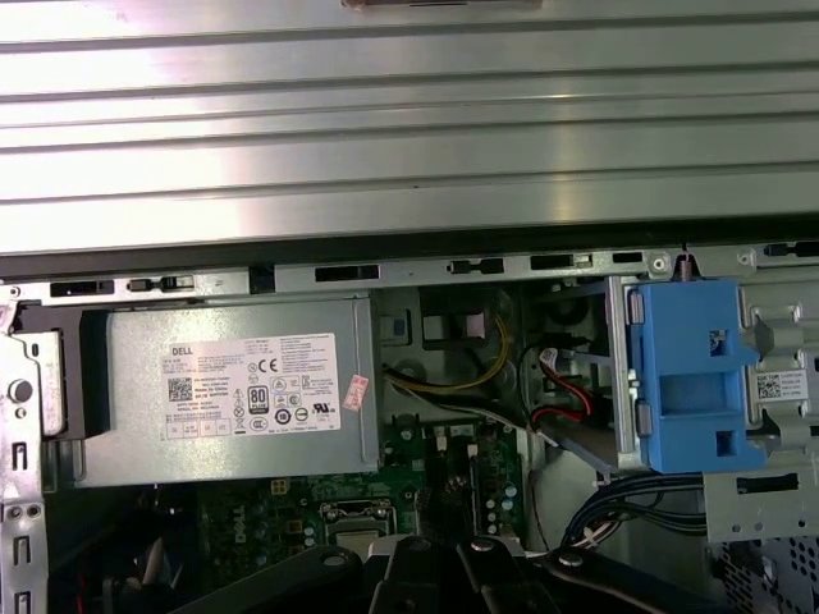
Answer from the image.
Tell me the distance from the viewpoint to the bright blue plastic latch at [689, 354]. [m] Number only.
0.214
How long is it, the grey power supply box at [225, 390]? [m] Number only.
0.114
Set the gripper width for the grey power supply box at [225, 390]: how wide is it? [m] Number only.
0.076
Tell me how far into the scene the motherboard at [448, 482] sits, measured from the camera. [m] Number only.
0.358
